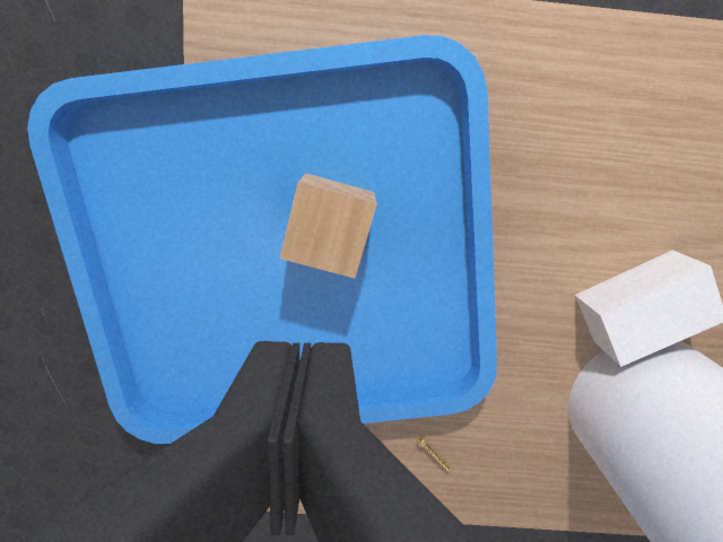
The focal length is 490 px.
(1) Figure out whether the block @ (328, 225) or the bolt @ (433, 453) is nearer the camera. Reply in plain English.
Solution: The block is nearer.
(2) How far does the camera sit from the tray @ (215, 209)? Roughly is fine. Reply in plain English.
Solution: Around 22 cm.
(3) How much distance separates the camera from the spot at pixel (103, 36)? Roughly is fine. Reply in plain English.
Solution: Close to 20 cm.
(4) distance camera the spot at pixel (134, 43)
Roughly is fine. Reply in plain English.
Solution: Its depth is about 20 cm.
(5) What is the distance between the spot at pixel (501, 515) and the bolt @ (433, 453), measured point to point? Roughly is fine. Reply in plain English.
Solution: Straight line: 6 cm.
